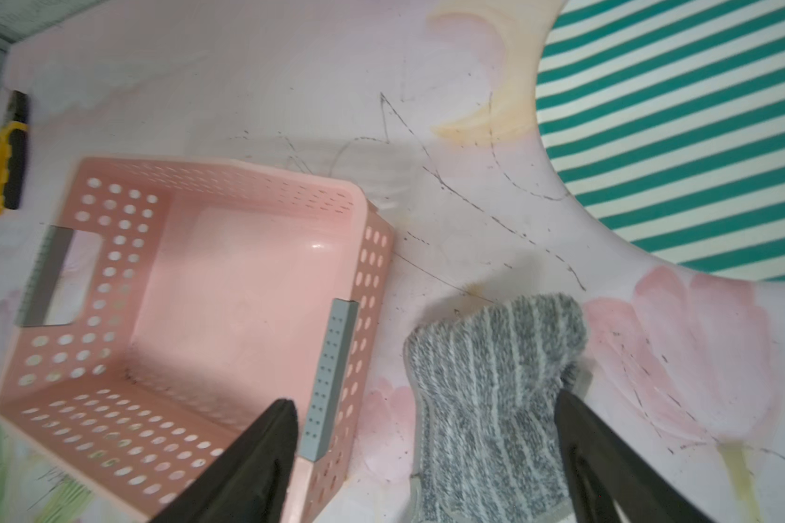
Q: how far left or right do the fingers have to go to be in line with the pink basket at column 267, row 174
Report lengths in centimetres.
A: 10.6cm to the left
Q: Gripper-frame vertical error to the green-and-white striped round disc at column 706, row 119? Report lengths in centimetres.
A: 5.7cm up
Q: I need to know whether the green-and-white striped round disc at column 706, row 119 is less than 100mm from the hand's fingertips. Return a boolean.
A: False
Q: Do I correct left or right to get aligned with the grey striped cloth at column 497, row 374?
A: Right
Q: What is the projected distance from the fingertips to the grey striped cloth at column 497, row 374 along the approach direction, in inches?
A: 2.7in
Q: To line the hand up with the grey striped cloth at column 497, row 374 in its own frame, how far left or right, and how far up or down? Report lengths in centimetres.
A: 4.3cm to the right / 6.1cm down
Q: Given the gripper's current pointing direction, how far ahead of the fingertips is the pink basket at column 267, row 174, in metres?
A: 0.146m
